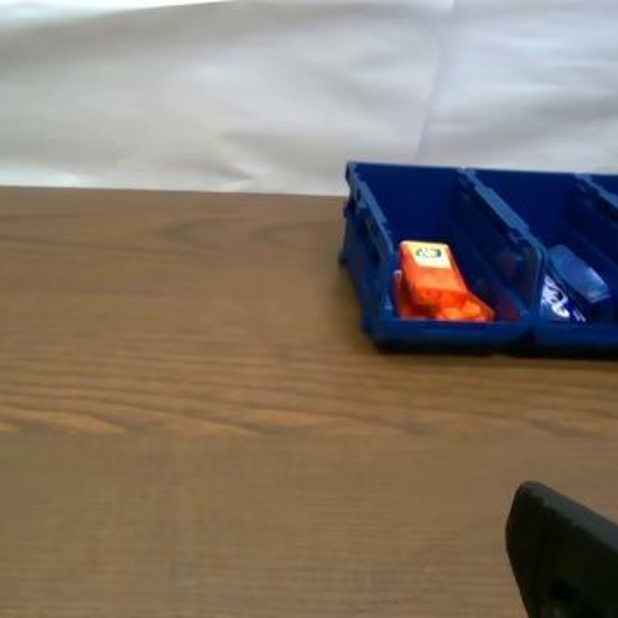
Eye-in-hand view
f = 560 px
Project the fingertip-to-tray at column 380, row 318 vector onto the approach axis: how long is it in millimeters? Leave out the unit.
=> 254
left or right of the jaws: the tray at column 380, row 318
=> right
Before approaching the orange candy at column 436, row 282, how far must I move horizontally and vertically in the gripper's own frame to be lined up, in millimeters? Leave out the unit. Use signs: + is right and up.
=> [124, -78]
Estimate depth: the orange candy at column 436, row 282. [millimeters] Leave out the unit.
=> 378
